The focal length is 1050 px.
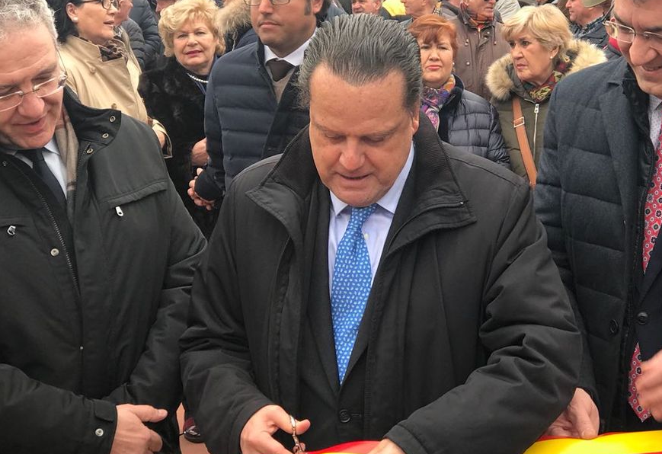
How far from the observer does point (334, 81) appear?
239cm

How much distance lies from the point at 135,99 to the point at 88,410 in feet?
10.0

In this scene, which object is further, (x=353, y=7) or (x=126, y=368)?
(x=353, y=7)

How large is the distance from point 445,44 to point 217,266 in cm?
296

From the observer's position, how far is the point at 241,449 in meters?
2.41

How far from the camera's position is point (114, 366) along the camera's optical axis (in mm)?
2811

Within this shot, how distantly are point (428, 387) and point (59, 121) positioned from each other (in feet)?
4.06

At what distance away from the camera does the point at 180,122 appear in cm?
612

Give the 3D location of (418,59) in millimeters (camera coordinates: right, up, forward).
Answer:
(215, 413, 2554)

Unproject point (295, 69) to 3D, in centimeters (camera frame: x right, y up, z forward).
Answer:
(-15, 68, 453)

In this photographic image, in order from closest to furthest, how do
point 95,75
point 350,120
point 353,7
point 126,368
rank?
point 350,120
point 126,368
point 95,75
point 353,7

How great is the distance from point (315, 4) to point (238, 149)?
735 mm

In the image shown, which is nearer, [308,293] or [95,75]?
[308,293]

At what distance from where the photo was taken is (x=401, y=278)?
7.89ft

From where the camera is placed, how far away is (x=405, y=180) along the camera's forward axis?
8.24ft

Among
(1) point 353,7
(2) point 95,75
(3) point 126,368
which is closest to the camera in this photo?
(3) point 126,368

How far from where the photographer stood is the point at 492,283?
240 centimetres

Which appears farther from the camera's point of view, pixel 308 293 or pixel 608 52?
pixel 608 52

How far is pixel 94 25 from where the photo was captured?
542 cm

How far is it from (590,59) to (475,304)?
3436 millimetres

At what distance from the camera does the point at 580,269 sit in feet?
9.10

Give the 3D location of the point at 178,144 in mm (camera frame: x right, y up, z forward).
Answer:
(-880, 479, 6081)

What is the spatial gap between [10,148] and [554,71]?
11.2 ft
